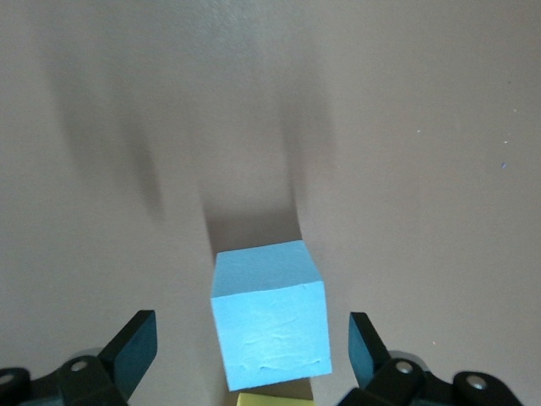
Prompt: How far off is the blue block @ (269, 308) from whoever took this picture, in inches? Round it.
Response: Its depth is about 7 in.

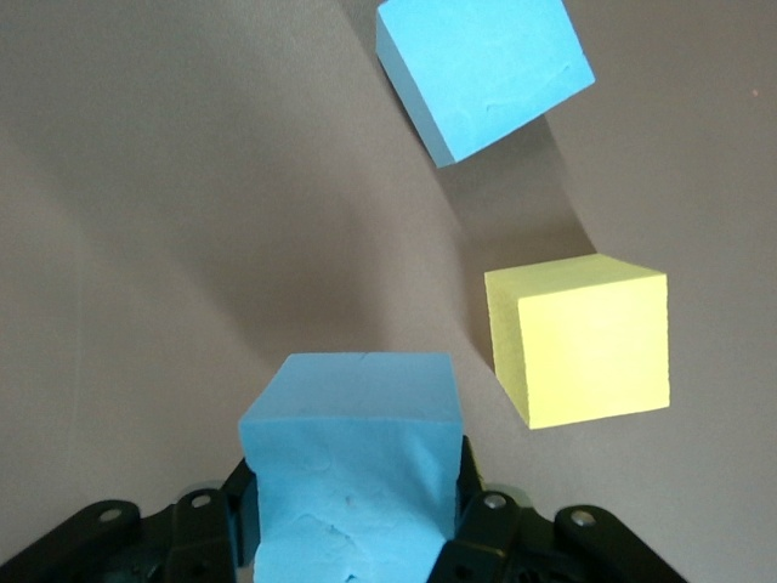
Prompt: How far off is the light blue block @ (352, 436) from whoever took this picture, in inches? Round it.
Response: Its depth is about 5 in.

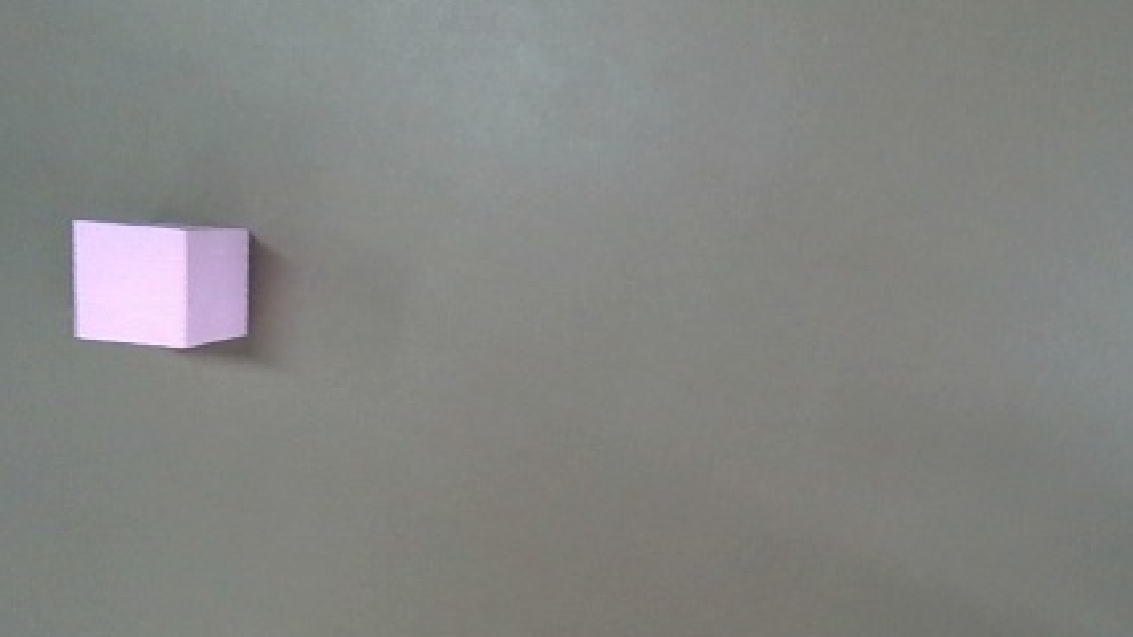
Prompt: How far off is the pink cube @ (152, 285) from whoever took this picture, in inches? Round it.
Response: Its depth is about 20 in.

